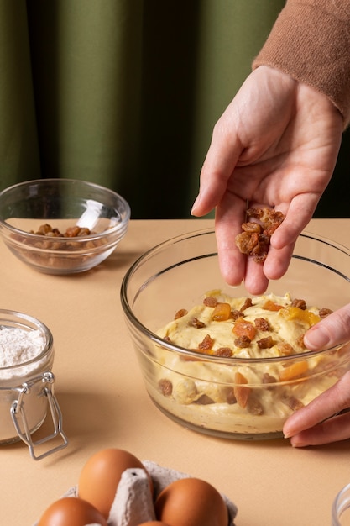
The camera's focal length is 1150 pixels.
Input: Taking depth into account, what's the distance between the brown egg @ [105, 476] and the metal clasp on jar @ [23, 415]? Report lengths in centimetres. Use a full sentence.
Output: The brown egg @ [105, 476] and the metal clasp on jar @ [23, 415] sit about 14.3 centimetres from each other.
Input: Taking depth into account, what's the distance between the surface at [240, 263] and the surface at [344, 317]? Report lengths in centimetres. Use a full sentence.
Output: The surface at [240, 263] and the surface at [344, 317] sit about 16.0 centimetres from each other.
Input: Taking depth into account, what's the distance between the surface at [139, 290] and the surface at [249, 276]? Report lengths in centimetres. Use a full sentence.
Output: The surface at [139, 290] and the surface at [249, 276] sit about 9.8 centimetres from each other.
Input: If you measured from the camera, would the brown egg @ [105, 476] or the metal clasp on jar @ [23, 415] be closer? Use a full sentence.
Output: In this photo, of the brown egg @ [105, 476] and the metal clasp on jar @ [23, 415], the one closer to the camera is the brown egg.
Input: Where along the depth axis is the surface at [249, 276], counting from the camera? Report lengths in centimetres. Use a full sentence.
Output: Seen from the camera, the surface at [249, 276] lies at a depth of 101.3 centimetres.
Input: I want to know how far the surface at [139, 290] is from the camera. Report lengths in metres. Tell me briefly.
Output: The surface at [139, 290] sits 1.004 metres from the camera.
